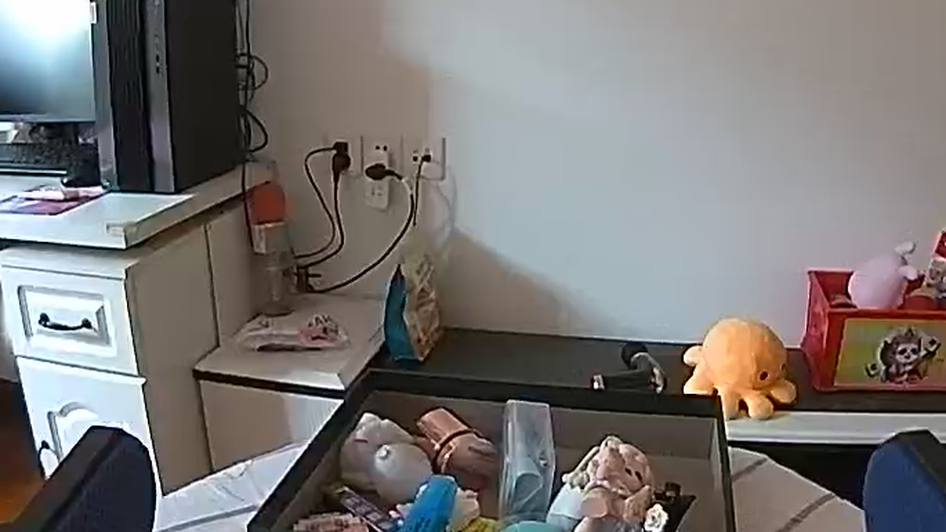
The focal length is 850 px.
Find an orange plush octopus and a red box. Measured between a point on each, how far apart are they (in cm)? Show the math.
Orange plush octopus: at (738, 362), depth ~ 134.2 cm
Red box: at (921, 344), depth ~ 136.0 cm
Gap in the image plane ~ 35.4 cm
Depth gap = 136.0 - 134.2 = 1.8 cm
Total distance = sqrt(gap in the image plane**2 + depth gap**2) = sqrt(35.4**2 + 1.8**2) = 35.4 cm
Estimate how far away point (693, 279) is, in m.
1.618
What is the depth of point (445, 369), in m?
1.523
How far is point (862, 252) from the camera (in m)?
1.549
